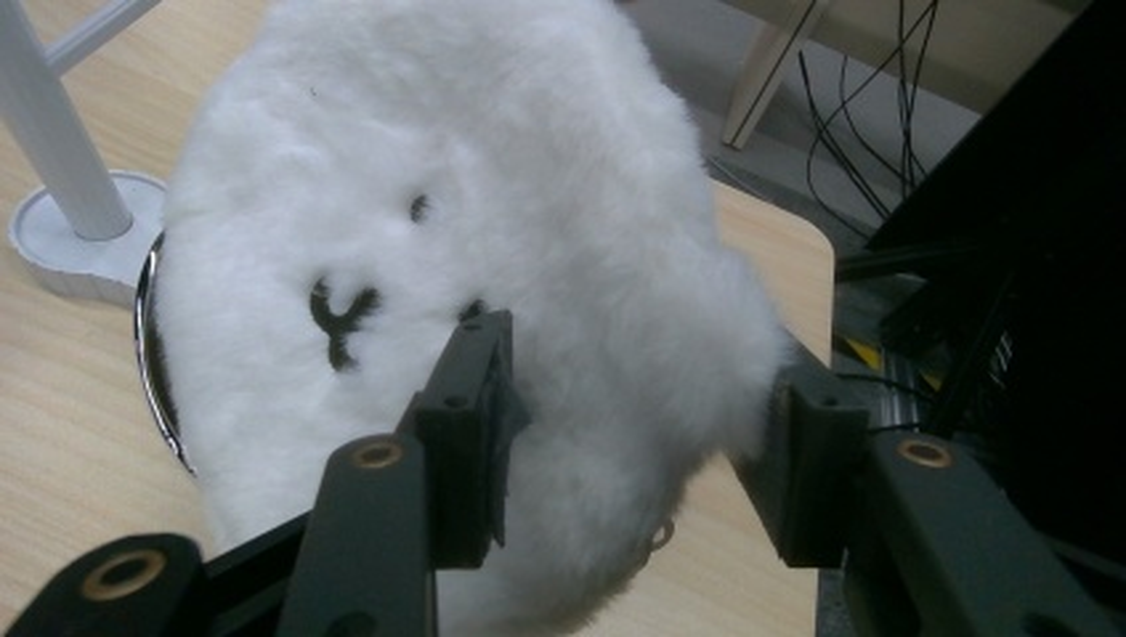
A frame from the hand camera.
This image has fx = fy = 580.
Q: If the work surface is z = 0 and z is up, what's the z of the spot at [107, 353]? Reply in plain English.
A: It's 0.0 centimetres up.
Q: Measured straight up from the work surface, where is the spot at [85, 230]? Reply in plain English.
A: It's 1.8 centimetres up.
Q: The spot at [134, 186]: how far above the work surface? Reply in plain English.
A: Its height is 1.5 centimetres.
